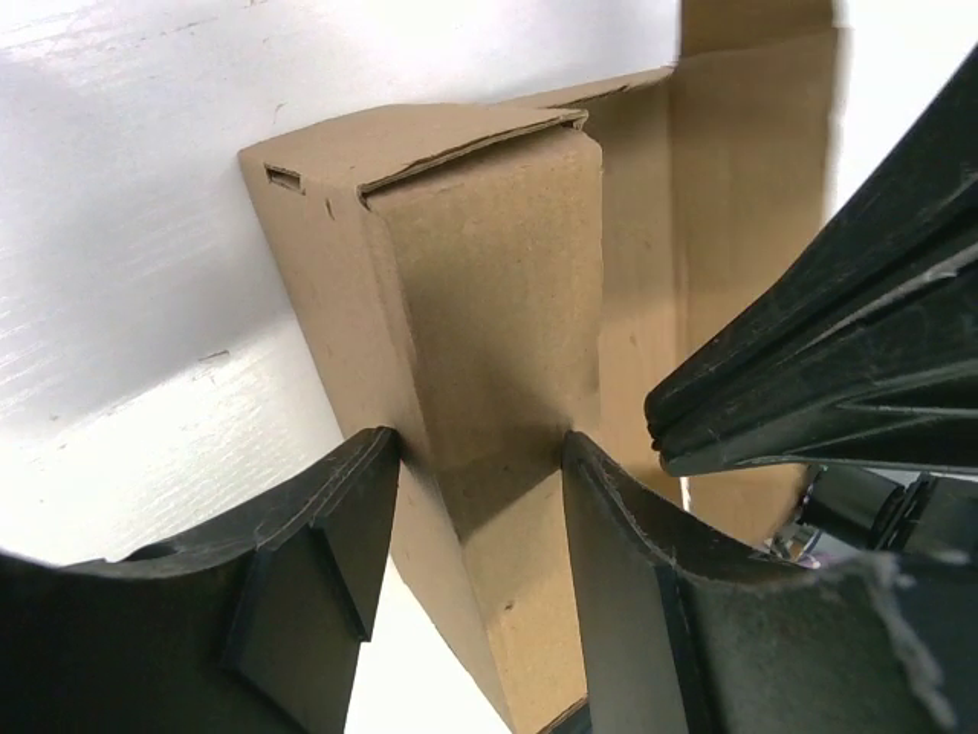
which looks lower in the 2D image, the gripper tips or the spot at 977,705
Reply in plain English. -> The spot at 977,705 is lower in the 2D image.
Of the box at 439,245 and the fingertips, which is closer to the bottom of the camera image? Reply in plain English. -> The fingertips are closer to the bottom edge than the box at 439,245.
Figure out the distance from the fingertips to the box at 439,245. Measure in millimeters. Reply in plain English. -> The box at 439,245 sits 57 mm from the gripper's fingertips.
